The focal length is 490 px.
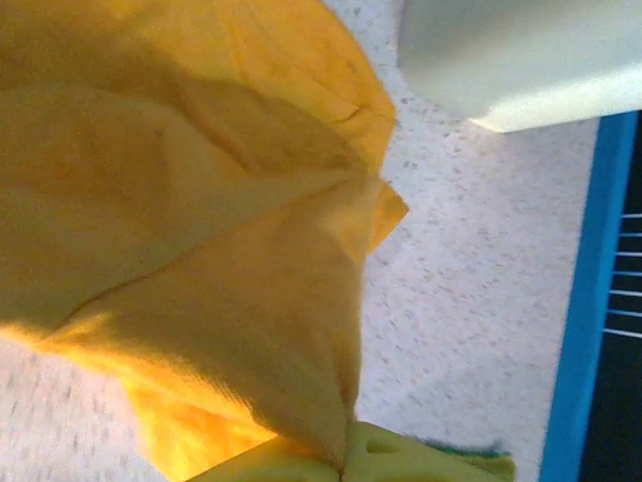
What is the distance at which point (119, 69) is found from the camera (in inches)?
8.72

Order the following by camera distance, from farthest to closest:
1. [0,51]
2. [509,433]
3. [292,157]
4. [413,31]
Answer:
[509,433]
[413,31]
[292,157]
[0,51]

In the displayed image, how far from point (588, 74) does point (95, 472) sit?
0.996ft

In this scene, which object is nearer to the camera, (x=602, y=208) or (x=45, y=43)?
(x=45, y=43)

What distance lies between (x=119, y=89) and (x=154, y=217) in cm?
6.4

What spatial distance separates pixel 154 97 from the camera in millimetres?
227

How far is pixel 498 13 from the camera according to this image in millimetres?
245

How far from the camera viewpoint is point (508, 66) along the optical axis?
0.259 meters

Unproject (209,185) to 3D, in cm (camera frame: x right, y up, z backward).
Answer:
(-4.9, 2.4, -21.7)

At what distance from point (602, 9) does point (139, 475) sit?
0.961ft

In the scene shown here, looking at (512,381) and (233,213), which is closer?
(233,213)

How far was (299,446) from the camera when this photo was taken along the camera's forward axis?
7.8cm

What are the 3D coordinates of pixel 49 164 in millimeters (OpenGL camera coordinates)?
(-106, 30, -195)

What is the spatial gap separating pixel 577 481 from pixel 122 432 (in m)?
0.408

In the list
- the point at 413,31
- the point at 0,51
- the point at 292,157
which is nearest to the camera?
the point at 0,51

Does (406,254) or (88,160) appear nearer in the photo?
(88,160)

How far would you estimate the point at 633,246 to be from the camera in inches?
17.59

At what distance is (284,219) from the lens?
0.710ft

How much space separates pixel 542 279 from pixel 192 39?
12.12 inches

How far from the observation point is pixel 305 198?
0.232 meters

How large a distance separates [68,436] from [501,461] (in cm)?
28.8

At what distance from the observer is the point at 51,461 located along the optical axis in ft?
0.689

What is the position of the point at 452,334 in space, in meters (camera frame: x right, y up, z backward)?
(0.091, -0.065, -0.334)
